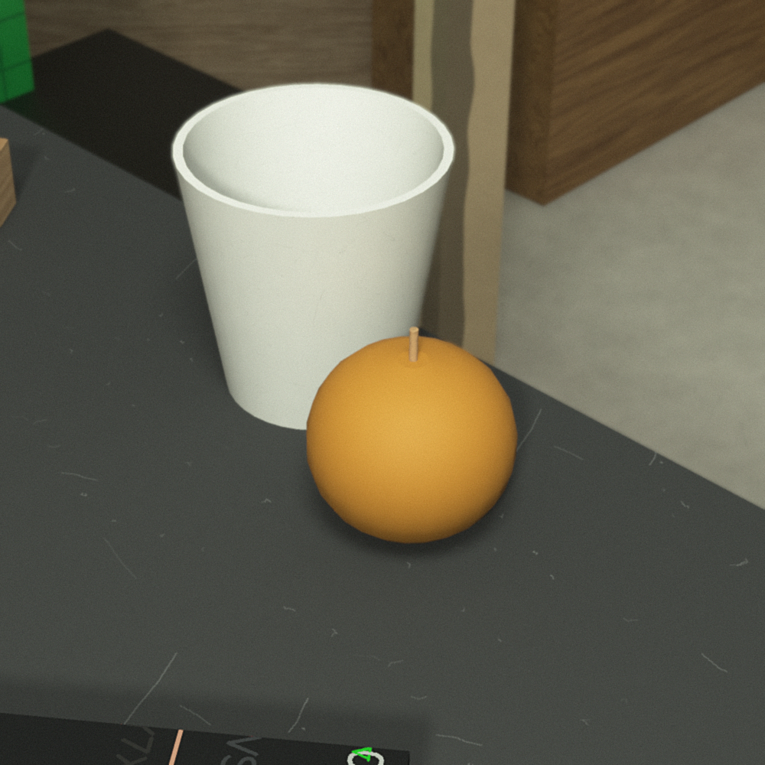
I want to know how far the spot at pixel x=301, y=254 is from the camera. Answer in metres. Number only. 0.512
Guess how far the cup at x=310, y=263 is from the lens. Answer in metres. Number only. 0.514
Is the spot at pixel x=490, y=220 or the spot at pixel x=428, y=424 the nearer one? spot at pixel x=428, y=424
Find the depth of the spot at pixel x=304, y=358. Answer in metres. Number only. 0.541
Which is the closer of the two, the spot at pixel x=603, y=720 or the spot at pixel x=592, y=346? spot at pixel x=603, y=720
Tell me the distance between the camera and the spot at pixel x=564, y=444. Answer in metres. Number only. 0.557
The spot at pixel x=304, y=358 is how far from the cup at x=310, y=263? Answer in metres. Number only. 0.038
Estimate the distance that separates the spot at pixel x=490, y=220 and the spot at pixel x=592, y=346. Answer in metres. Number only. 0.308
